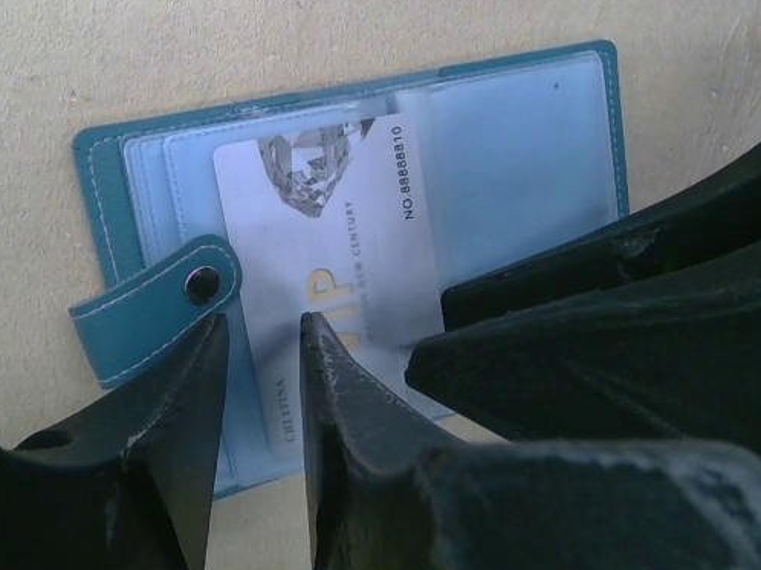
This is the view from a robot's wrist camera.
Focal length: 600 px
If this photo were cropped to just its right half, would most of the card holder at <520, 133> survive the crop?
yes
After a vertical flip of this frame, where would the card holder at <520, 133> appear: right or left?
right
